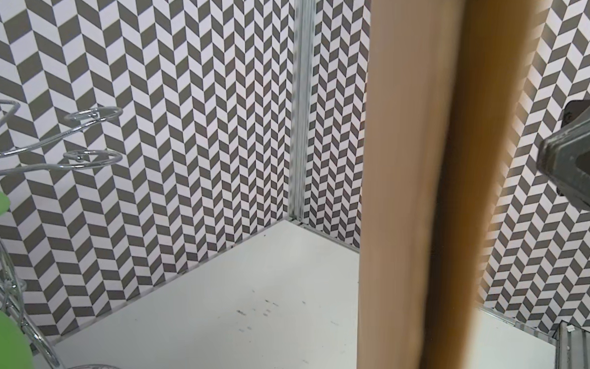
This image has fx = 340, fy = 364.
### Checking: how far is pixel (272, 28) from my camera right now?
755 mm

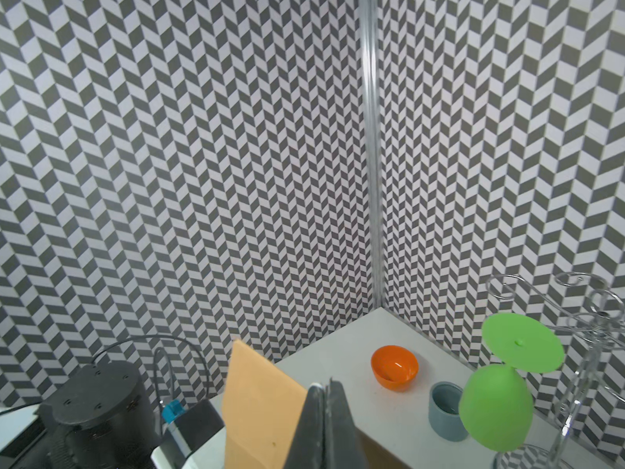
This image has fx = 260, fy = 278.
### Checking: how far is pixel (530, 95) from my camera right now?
465 mm

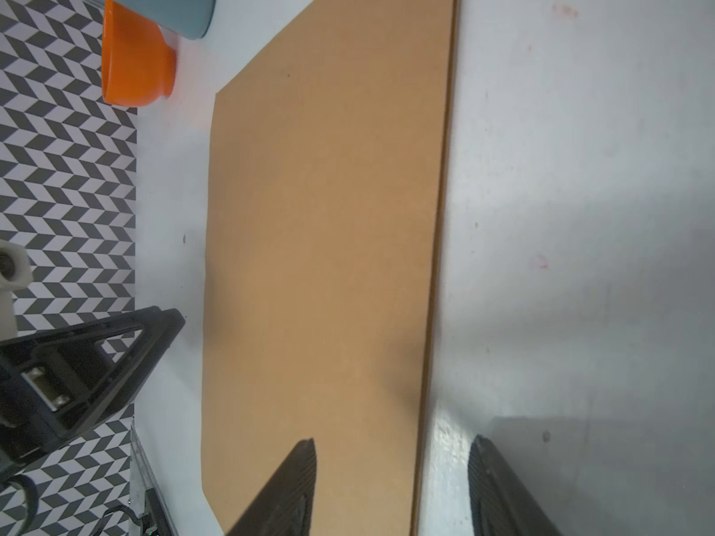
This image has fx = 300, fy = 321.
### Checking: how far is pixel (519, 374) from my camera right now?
83 mm

